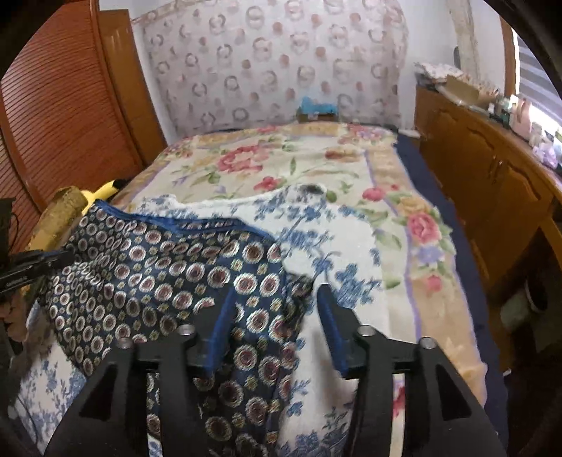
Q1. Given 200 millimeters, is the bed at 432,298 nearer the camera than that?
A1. No

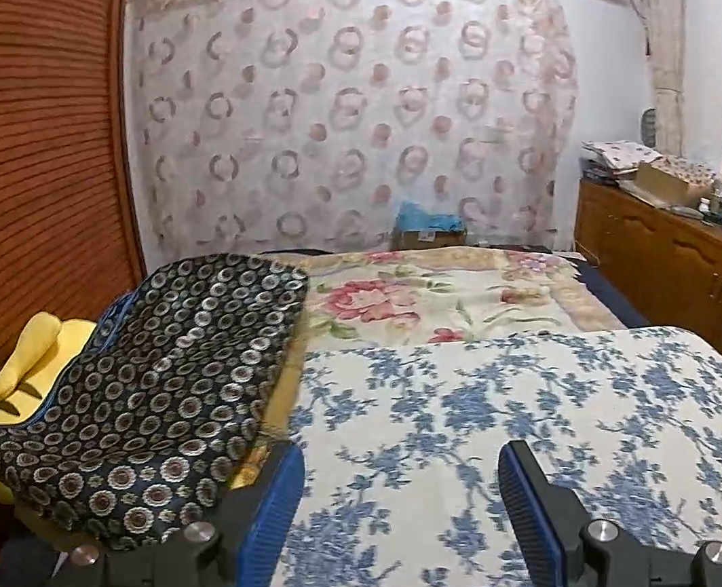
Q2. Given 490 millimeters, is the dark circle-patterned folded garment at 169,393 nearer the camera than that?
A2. Yes

